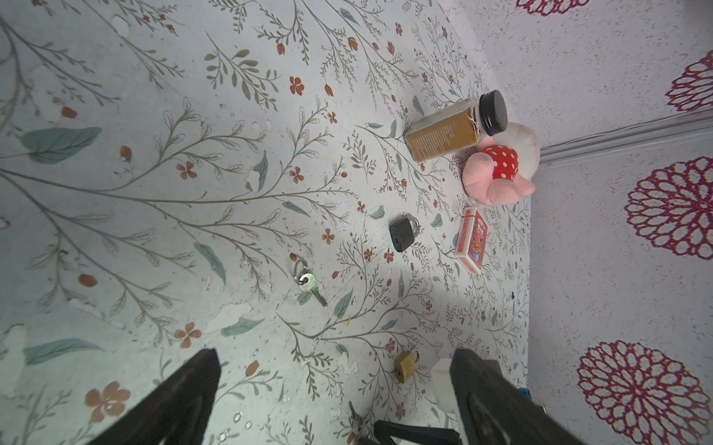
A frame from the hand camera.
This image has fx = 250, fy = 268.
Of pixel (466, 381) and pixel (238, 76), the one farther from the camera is pixel (238, 76).
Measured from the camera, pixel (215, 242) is 7.1 inches away.
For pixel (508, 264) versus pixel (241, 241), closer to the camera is pixel (241, 241).
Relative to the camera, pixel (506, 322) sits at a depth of 20.4 inches.
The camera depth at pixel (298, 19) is 9.5 inches.
